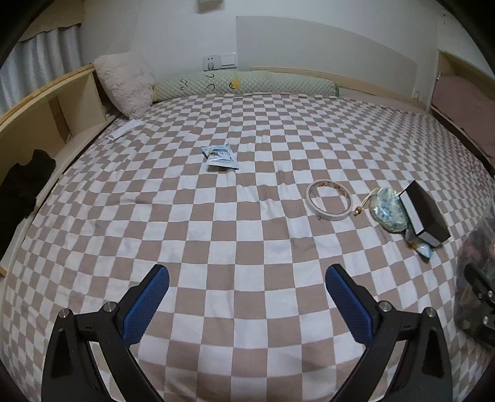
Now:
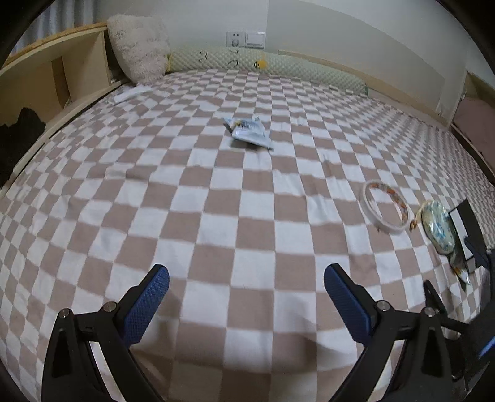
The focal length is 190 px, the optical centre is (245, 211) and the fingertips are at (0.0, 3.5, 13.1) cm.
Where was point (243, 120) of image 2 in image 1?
[216, 148]
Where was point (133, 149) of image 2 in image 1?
[137, 180]
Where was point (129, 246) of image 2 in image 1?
[144, 248]
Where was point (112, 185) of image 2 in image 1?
[126, 209]
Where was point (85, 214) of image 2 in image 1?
[110, 230]
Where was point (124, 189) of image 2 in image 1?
[136, 211]
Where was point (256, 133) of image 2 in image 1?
[224, 159]
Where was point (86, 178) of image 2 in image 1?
[105, 205]
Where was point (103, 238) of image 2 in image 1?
[126, 244]
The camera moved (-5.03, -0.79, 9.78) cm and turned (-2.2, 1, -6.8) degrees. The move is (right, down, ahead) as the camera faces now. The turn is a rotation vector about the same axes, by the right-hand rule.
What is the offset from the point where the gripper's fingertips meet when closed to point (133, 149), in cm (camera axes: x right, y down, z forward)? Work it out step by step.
Match in image 1: (137, 180)
Lens distortion: too large to triangulate
Estimated depth ≈ 25.0 cm
Right of the camera ≈ -17.6 cm
Down from the camera ≈ -9.7 cm
From the fingertips = (right, down, depth) - fingertips = (-17.6, -9.7, 25.0) - (0.0, 3.5, 13.1) = (-17.6, -13.2, 11.9) cm
Between the fingers? no
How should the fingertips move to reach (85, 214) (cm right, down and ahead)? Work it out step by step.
Match in image 1: (110, 230)
Lens distortion: too large to triangulate
Estimated depth ≈ 17.1 cm
Right of the camera ≈ -19.4 cm
Down from the camera ≈ 0.3 cm
From the fingertips = (right, down, depth) - fingertips = (-19.4, 0.3, 17.1) - (0.0, 3.5, 13.1) = (-19.4, -3.2, 4.0) cm
Between the fingers? no
